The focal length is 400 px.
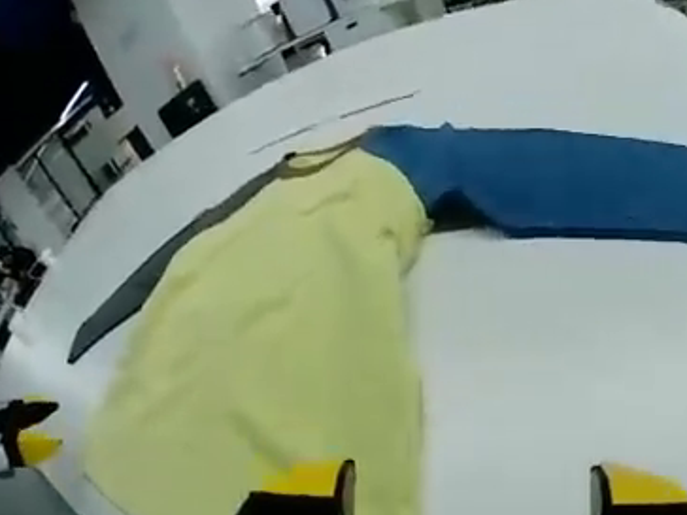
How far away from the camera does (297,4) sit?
2.19 meters

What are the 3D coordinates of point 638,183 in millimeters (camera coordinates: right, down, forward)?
(188, -52, 204)

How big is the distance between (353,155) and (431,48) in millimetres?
405

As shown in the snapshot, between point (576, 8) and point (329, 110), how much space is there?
0.49 metres

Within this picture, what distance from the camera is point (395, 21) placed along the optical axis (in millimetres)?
2195

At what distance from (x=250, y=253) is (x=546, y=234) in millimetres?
253

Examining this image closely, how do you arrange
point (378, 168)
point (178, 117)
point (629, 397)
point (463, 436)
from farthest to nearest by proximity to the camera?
point (178, 117)
point (378, 168)
point (463, 436)
point (629, 397)

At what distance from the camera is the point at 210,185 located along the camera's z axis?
64.5cm

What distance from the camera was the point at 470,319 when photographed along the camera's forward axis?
19.8 centimetres

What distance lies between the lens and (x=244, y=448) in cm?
22.2

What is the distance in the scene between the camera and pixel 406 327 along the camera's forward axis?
8.71 inches

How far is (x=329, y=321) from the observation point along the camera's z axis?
25.1 cm

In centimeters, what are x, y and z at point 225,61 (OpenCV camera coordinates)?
(-100.4, -147.5, 273.1)

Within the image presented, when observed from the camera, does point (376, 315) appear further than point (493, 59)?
No

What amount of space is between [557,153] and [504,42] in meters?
0.37

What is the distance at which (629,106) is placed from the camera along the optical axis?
271mm

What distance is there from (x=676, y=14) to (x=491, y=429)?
0.70 meters

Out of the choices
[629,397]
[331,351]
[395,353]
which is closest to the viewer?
[629,397]

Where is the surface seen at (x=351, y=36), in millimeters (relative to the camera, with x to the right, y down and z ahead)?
(-34, -1356, 2210)

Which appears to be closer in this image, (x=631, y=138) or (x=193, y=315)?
(x=631, y=138)

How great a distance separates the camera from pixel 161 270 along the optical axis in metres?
0.49

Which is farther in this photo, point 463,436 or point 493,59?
point 493,59

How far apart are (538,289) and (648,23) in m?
0.55
